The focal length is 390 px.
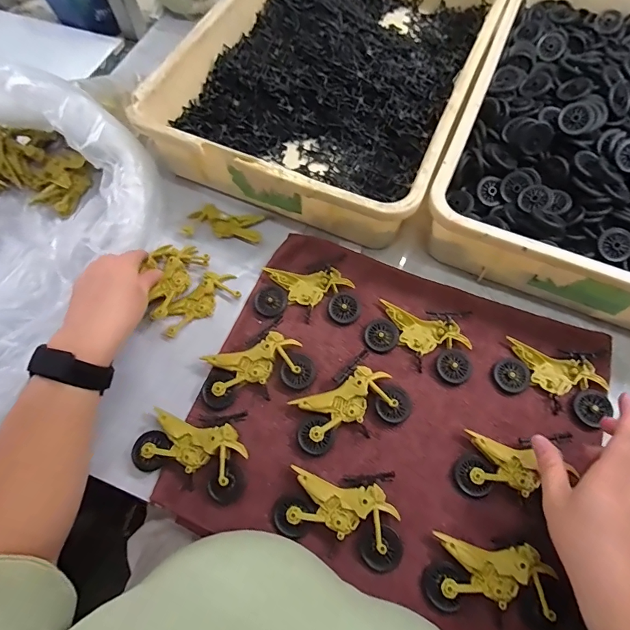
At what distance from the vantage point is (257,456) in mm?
393

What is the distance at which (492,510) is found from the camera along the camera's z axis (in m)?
0.368

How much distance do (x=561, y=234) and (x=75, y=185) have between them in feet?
1.952

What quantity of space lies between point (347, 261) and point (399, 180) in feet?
0.430

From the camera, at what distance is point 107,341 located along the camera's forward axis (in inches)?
14.05

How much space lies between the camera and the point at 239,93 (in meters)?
0.546

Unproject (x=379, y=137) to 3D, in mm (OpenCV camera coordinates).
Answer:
(88, -239, 528)

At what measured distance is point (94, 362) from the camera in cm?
34.8

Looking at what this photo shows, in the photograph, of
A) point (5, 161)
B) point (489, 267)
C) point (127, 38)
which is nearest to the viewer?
point (489, 267)

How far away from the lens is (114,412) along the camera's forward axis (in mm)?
419

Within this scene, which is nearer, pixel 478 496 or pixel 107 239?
pixel 478 496

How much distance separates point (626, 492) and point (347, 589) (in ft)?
0.710

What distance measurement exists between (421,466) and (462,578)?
97 millimetres

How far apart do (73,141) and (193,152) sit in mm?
136

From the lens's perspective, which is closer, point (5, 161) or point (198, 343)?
point (198, 343)

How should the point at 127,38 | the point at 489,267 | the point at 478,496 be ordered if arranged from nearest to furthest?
the point at 478,496 < the point at 489,267 < the point at 127,38

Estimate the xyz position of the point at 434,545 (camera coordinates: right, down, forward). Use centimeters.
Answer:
(11.0, 21.3, 35.9)

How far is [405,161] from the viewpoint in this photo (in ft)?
1.683

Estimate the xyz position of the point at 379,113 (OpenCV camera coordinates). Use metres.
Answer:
(0.088, -0.274, 0.533)

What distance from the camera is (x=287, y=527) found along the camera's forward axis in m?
0.362

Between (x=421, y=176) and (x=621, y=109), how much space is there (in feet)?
0.916

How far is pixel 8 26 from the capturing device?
2.266 feet

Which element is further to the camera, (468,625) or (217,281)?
(217,281)
